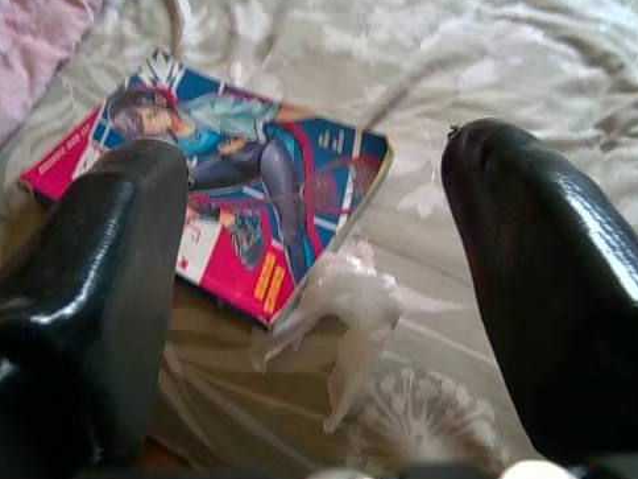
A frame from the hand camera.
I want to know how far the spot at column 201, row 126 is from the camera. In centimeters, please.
~37 centimeters

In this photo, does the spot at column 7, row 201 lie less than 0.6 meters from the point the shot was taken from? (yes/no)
Yes

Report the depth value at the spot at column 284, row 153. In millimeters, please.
~354 millimeters

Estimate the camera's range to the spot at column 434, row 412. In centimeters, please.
~28 centimeters

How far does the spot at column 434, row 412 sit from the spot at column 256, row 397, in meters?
~0.10 meters

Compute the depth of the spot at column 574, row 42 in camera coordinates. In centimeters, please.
~44 centimeters

